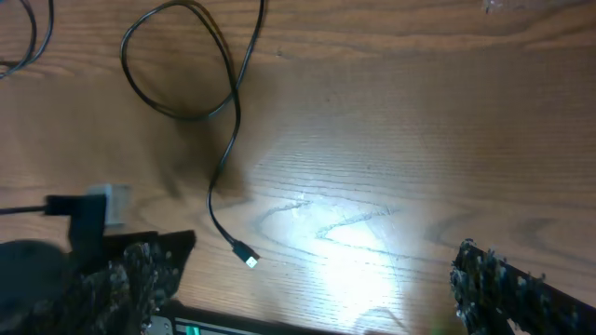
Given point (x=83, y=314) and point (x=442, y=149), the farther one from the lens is point (x=442, y=149).
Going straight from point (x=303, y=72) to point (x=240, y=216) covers 216 millimeters.
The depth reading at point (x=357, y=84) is 350 millimeters.
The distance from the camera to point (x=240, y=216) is 433 millimeters.
